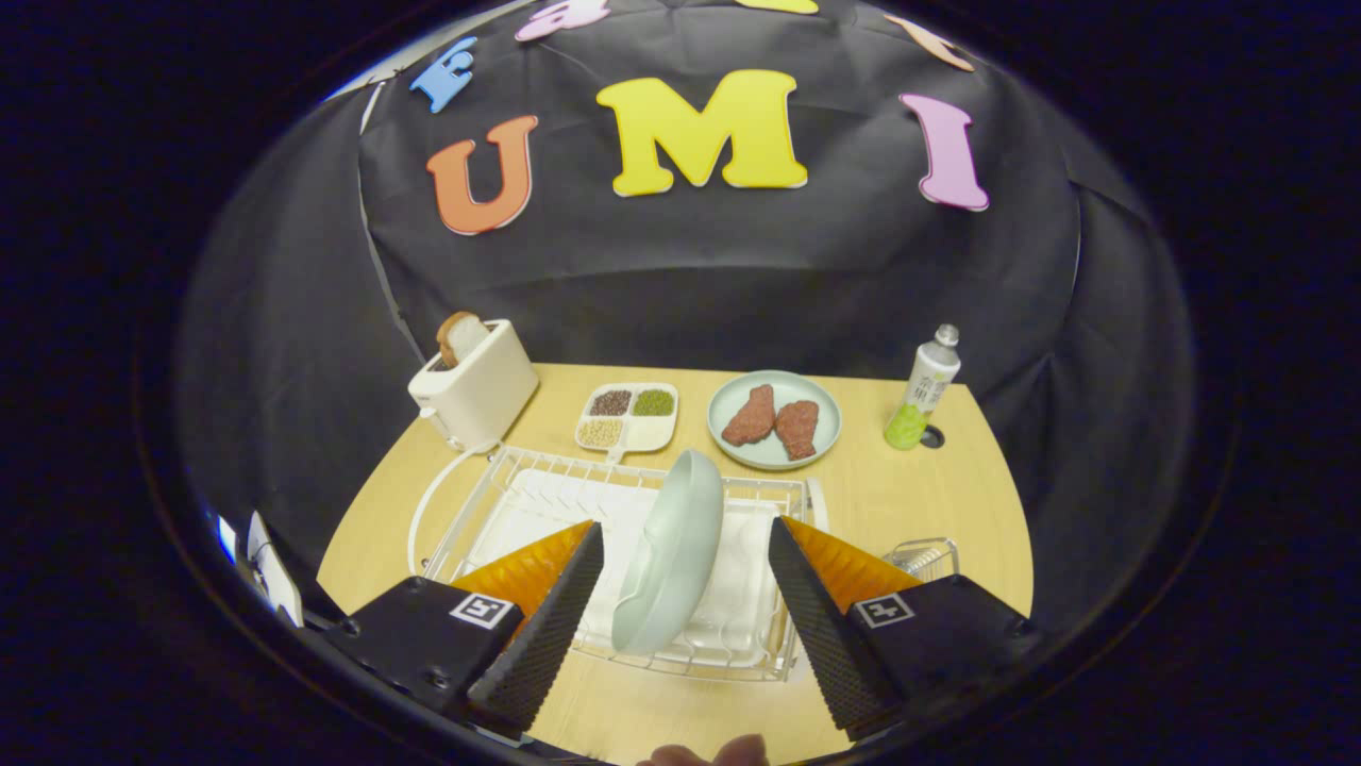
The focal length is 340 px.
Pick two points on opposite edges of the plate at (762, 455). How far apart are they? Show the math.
Actual size ≈ 21.3 cm
Edges: (708, 420), (840, 420)
Size in the image = 840 - 708 = 132 px
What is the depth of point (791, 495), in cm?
40.5
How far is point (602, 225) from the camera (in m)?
0.560
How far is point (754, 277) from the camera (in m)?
0.604
